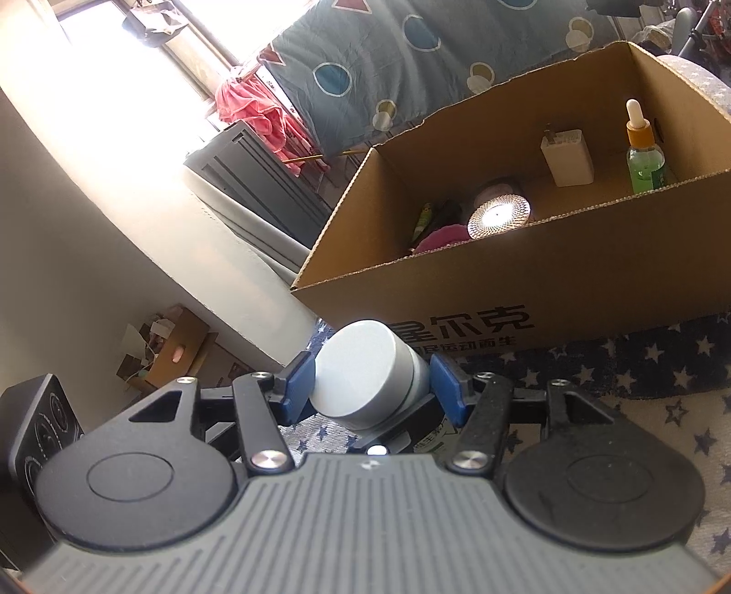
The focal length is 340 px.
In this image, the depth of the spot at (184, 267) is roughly 102 cm.
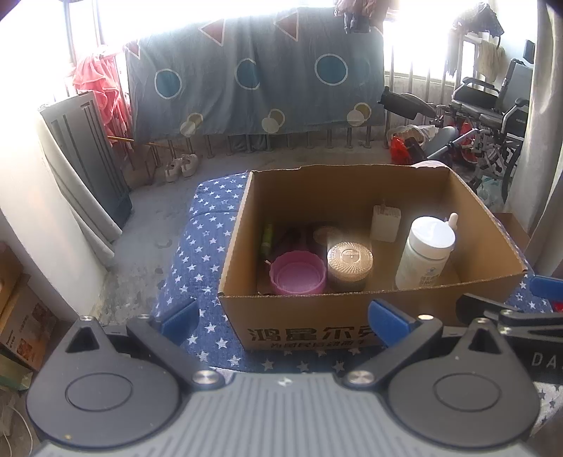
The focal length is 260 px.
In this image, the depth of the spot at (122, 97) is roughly 155 cm.
